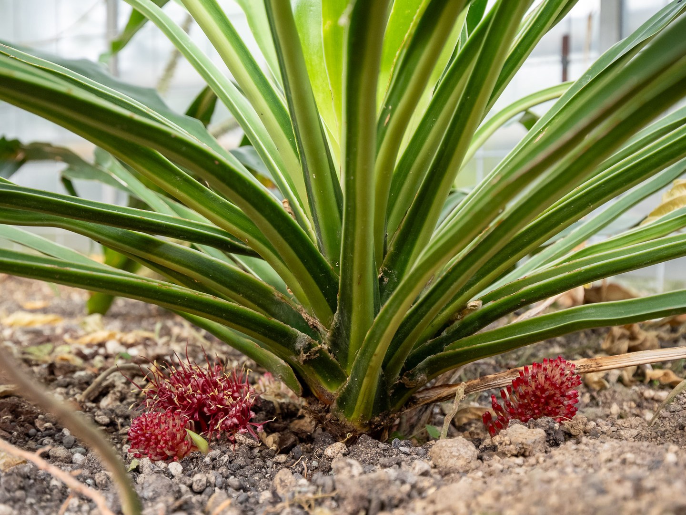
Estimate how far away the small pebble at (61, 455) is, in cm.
50.8
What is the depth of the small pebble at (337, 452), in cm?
47.2
